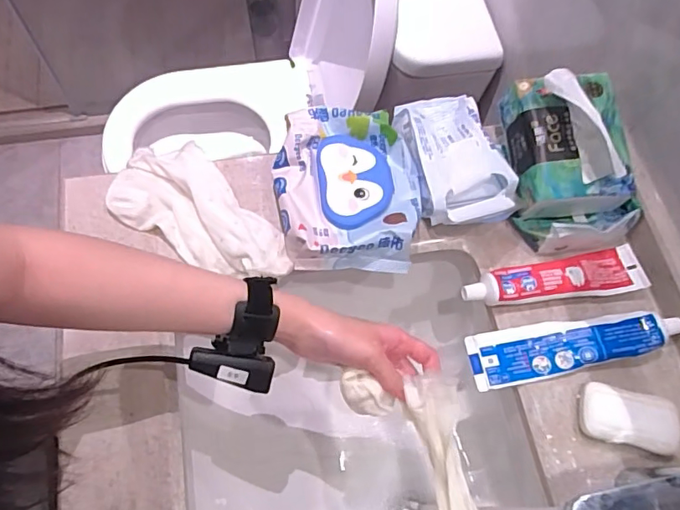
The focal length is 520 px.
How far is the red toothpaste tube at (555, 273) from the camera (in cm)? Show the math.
Edge pixels: (463, 299), (641, 265)
Actual size ≈ 18.0 cm
Size in the image = √((641 - 463)² + (299 - 265)²) = 181 px
Distance from the camera = focal length × actual size / size in the image = 520 × 18.0 / 181 = 51.7 cm
